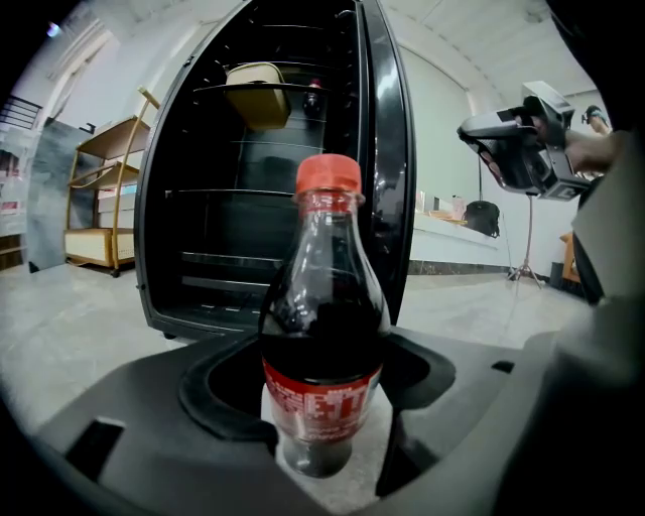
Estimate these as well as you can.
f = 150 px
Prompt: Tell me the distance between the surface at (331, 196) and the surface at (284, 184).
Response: 436 millimeters

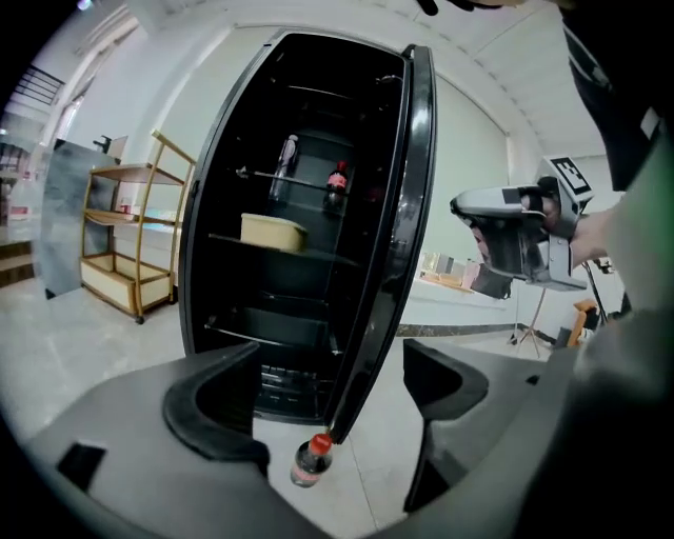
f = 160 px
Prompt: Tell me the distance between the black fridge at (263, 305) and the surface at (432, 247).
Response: 1255 millimeters

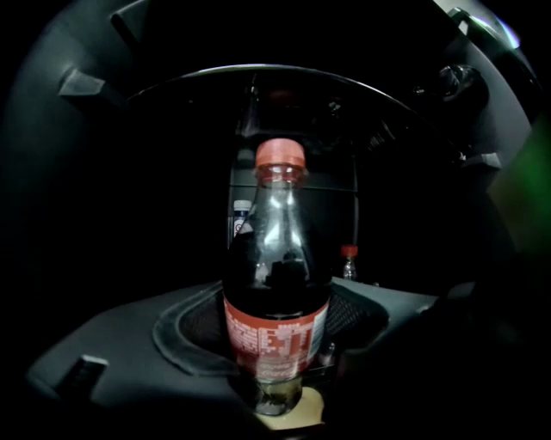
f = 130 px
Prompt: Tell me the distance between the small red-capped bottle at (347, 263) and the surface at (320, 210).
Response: 119 millimeters

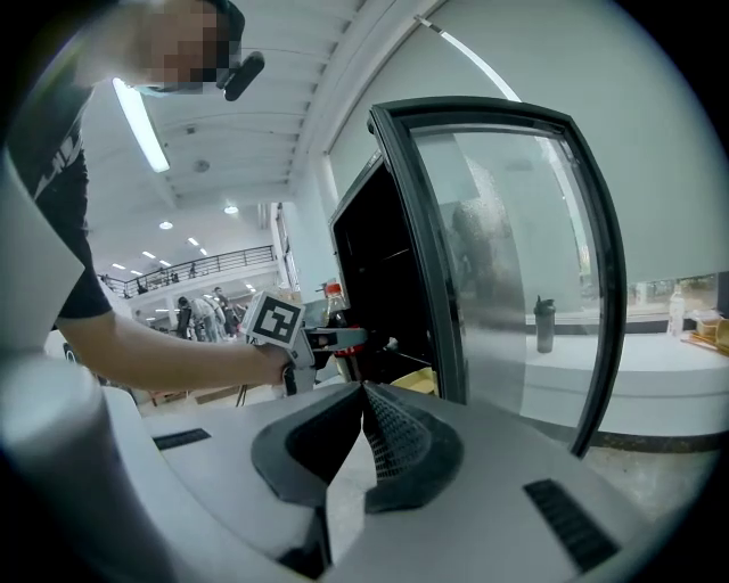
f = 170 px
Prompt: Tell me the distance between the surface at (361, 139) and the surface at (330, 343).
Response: 1857 millimeters

